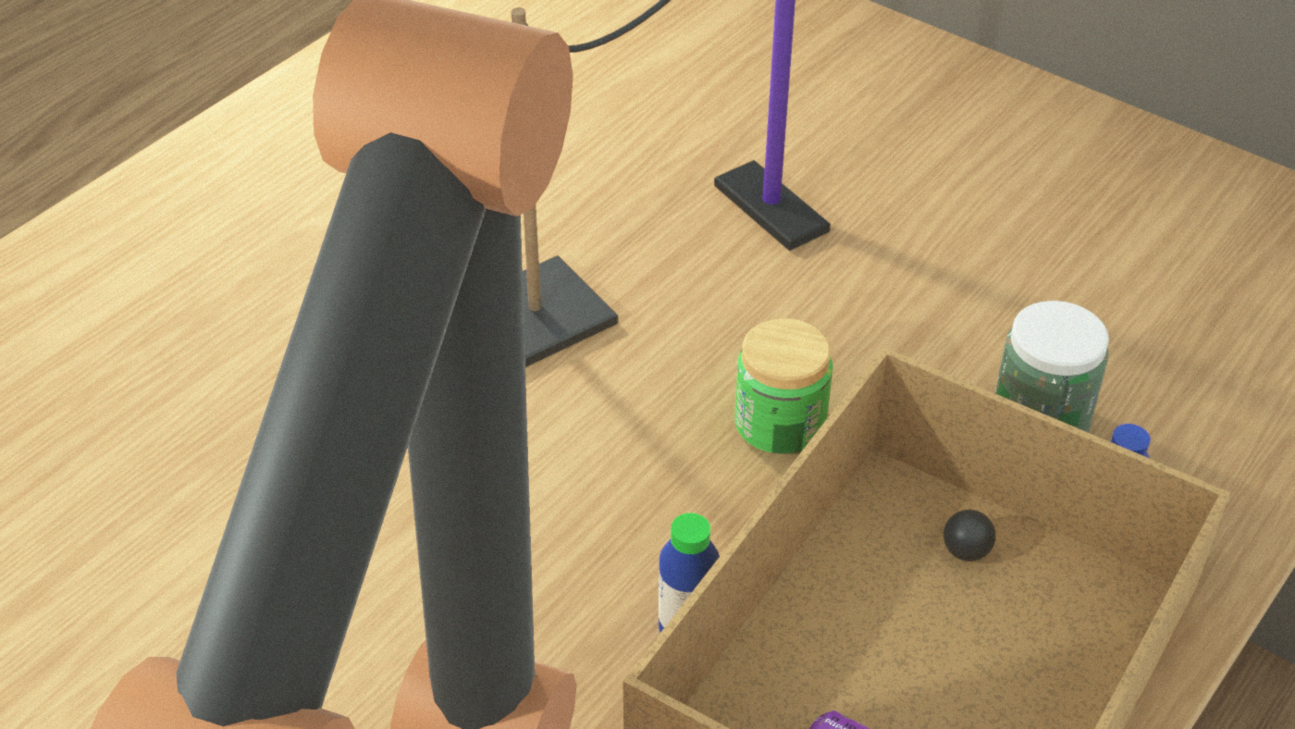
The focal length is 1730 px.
<question>Are the camera and the jar at (1055, 362) separated by more than 3 ft? Write 1 for yes and 0 for no.</question>
<answer>1</answer>
<question>Can you tell me whether the spot at (659, 543) or the spot at (749, 182) is closer to the camera?</question>
<answer>the spot at (659, 543)</answer>
<question>Can you tell how far the spot at (1026, 714) is from the camera? I need it in feet. Round it.</question>
<answer>4 ft</answer>
<question>For my depth test, please say which of the ball at (969, 535) and the spot at (509, 644) is the farther object.</question>
<answer>the ball at (969, 535)</answer>
